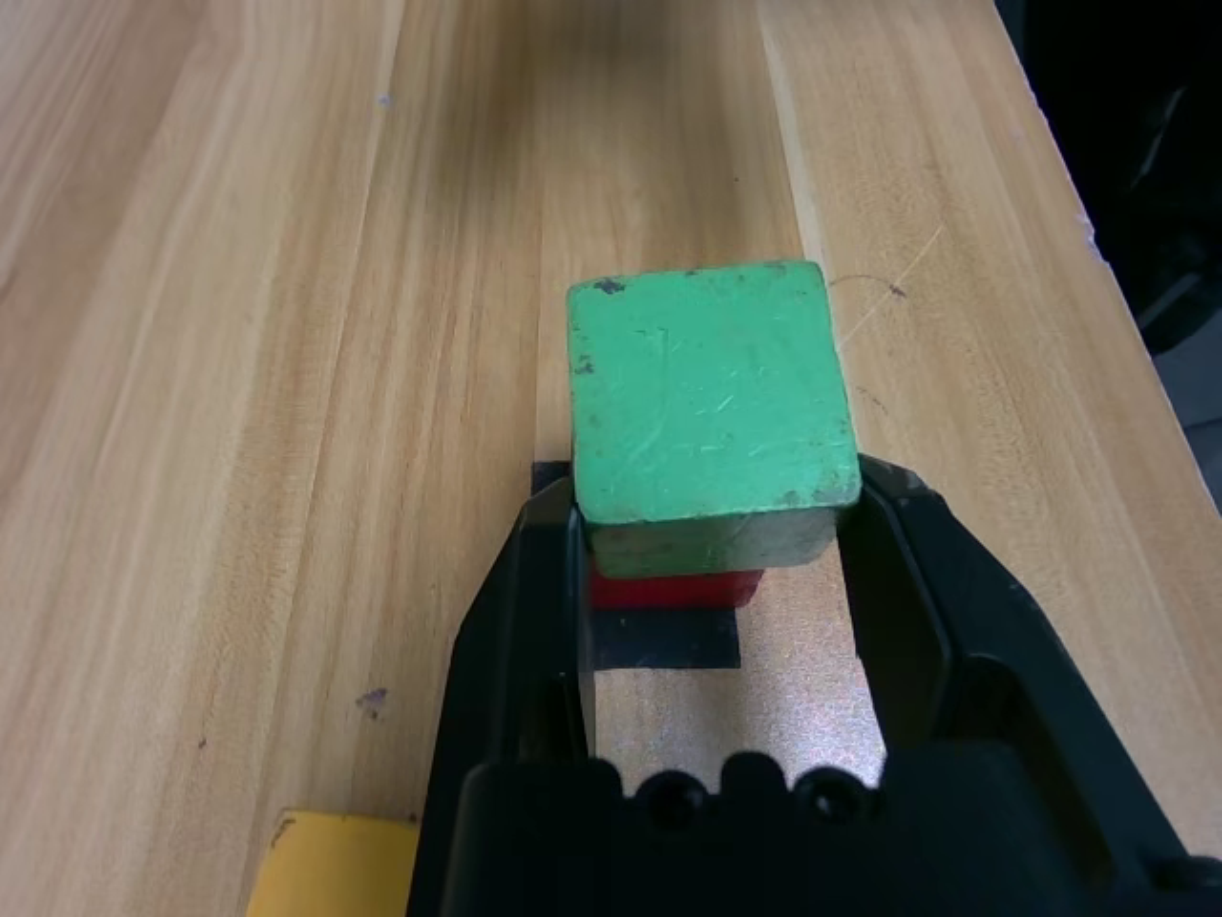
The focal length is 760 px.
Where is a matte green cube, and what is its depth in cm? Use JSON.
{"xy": [715, 449], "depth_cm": 11.4}
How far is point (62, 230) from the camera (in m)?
0.237
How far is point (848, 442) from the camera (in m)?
0.112
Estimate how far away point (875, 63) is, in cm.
27.0
